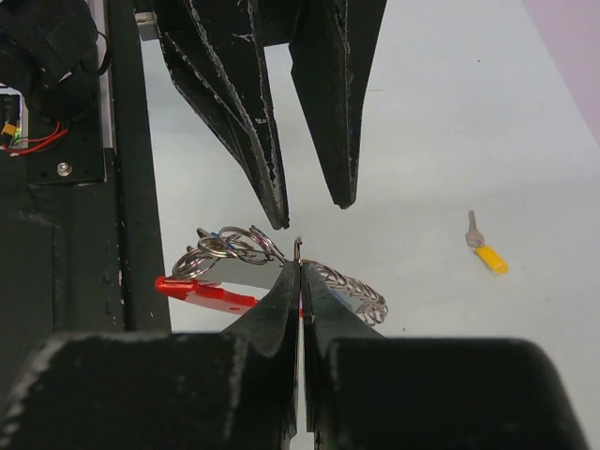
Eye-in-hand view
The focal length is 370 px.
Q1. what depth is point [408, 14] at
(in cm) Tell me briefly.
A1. The camera sees point [408, 14] at a depth of 60.4 centimeters.

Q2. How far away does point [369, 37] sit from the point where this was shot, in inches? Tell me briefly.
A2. Point [369, 37] has a depth from the camera of 4.9 inches.

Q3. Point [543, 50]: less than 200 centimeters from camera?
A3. yes

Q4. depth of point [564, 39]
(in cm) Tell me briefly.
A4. The depth of point [564, 39] is 63.9 centimeters.

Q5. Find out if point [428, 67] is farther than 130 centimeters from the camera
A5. no

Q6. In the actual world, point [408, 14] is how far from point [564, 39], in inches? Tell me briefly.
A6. The segment joining point [408, 14] and point [564, 39] has a length of 11.4 inches.

